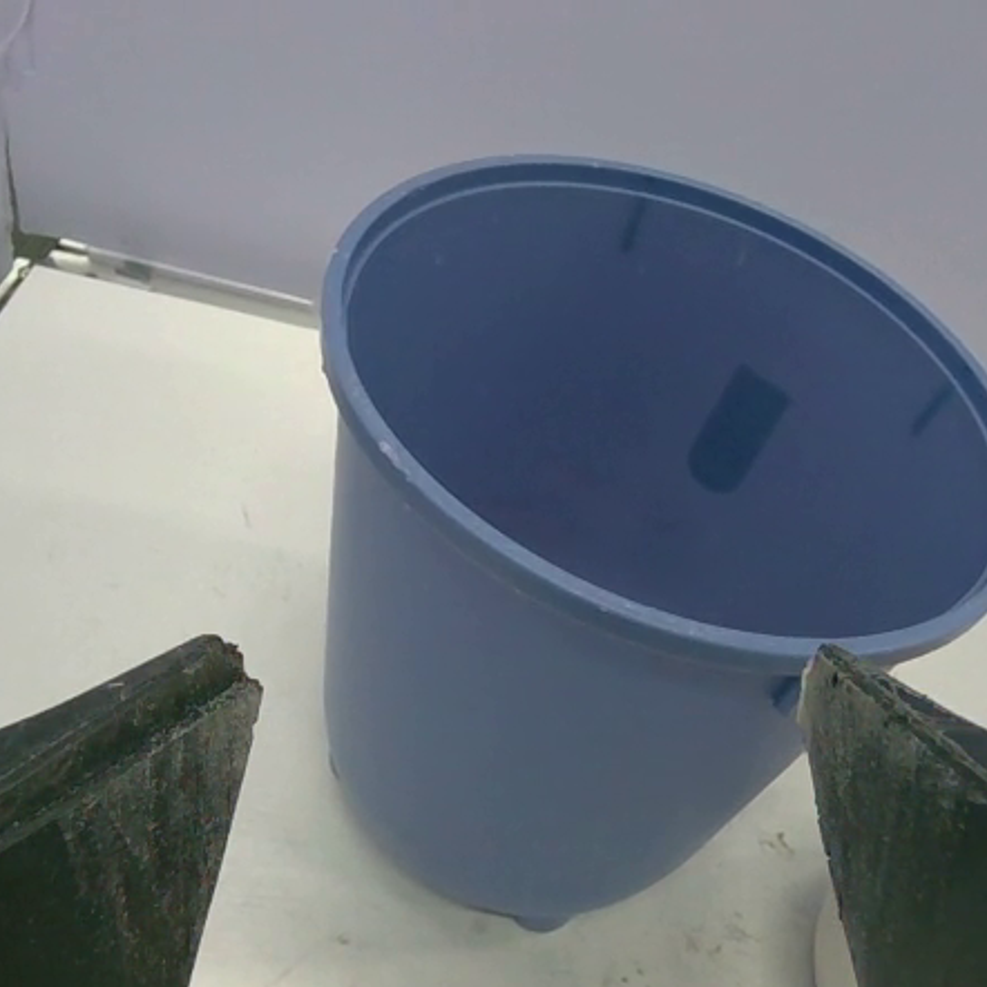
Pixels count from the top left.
Are the gripper fingertips closer than 5 centimetres to the bucket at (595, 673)? Reply YES or NO. NO.
